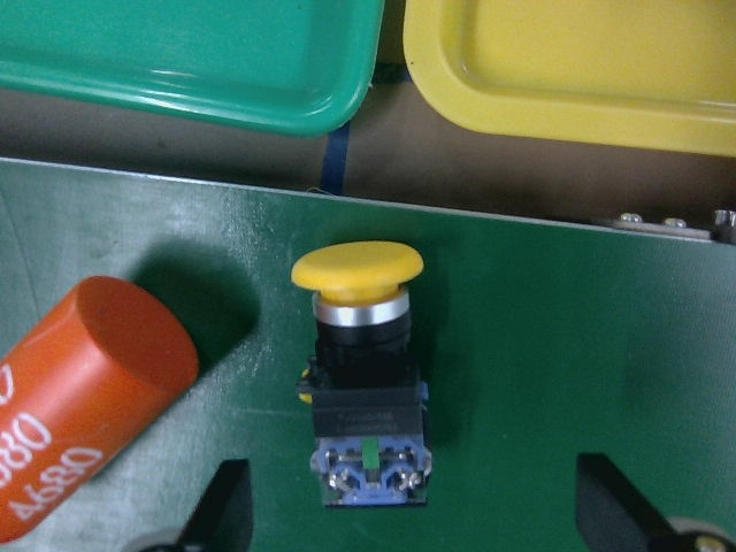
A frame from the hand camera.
Which of the orange cylinder seen at (108, 359) or the yellow button seen at (357, 273) would a wiper moving downward from the image's top border reach sooner?
Answer: the yellow button
After swapping the orange cylinder seen at (108, 359) with the yellow button seen at (357, 273), is the yellow button seen at (357, 273) on the right or left side of the orange cylinder seen at (108, 359), as seen by the camera?
Answer: left
Which way would a fan aimed from the orange cylinder seen at (108, 359) at the yellow button seen at (357, 273) push the air, left or right as seen by the camera?
Answer: right
If you spun the picture half a turn, which of the orange cylinder seen at (108, 359) or the yellow button seen at (357, 273) would sit lower in the frame?
Answer: the yellow button
